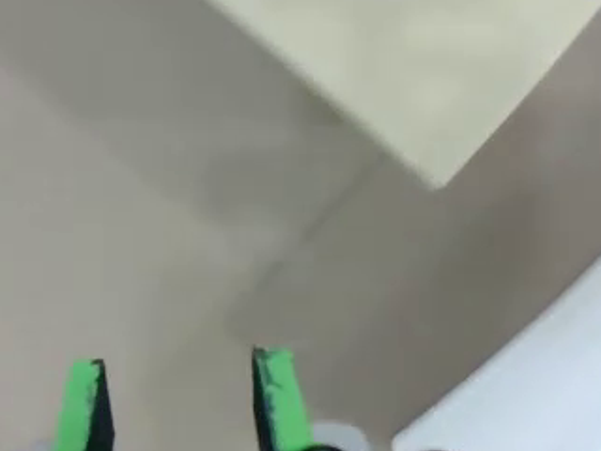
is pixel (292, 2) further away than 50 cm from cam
no
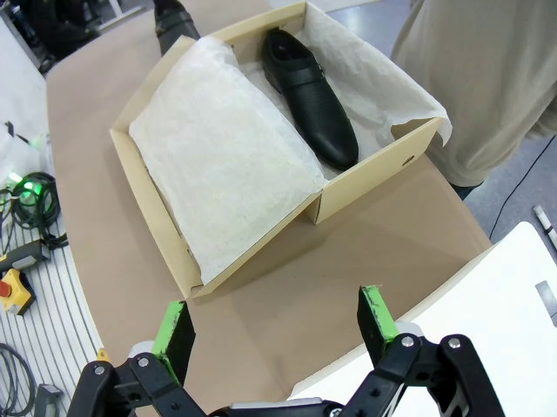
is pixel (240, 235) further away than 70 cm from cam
no
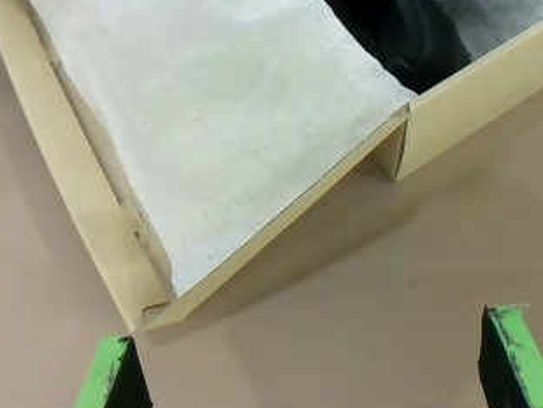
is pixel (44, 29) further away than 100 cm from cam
no
